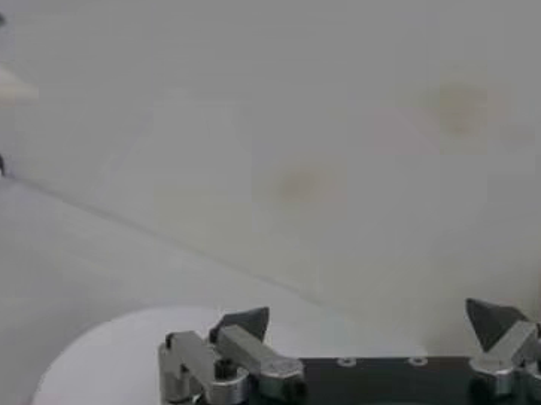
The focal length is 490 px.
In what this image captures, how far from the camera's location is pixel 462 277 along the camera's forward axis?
0.670 m

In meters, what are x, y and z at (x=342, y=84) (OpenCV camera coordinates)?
(0.095, -0.154, 0.632)

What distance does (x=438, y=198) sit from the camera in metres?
0.650

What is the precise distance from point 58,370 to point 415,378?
284 millimetres

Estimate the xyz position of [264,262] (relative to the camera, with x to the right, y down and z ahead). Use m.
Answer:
(-0.005, 0.083, 0.686)

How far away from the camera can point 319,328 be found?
1.985ft

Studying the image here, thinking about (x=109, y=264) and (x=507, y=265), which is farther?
(x=507, y=265)

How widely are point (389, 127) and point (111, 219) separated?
1.272 feet

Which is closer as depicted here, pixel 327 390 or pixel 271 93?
pixel 327 390

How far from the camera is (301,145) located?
65.2cm

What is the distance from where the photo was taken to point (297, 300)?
663mm

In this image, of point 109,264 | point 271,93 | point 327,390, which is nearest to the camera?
point 327,390

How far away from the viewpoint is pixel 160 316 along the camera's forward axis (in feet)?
1.516

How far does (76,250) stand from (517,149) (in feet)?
1.847

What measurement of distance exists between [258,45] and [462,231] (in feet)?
1.219

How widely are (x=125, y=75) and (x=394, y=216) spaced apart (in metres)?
0.397

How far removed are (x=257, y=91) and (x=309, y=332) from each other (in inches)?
12.22

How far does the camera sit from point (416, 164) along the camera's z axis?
2.109 ft

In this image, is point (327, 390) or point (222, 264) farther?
point (222, 264)

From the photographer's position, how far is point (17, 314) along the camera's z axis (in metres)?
0.440

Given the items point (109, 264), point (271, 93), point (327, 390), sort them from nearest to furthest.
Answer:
1. point (327, 390)
2. point (109, 264)
3. point (271, 93)

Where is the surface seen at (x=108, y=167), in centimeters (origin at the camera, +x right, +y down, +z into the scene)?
(-20.7, -4.6, 68.0)

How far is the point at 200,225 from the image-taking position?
0.683m
